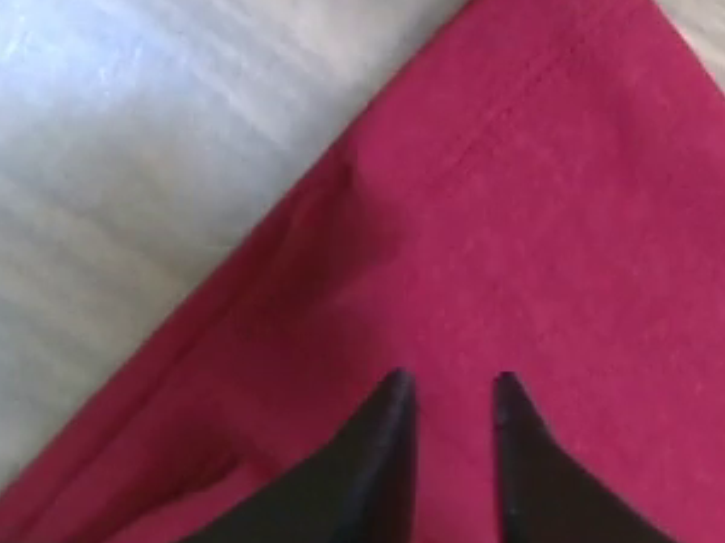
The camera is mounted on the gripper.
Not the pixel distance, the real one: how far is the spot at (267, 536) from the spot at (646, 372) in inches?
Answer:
6 inches
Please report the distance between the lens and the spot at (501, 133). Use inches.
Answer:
8 inches
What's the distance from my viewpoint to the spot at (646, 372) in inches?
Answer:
8 inches
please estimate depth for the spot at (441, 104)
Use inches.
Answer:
8 inches
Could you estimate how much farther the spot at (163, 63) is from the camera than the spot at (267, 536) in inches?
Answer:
4 inches
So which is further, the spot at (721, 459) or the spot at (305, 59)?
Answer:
the spot at (721, 459)
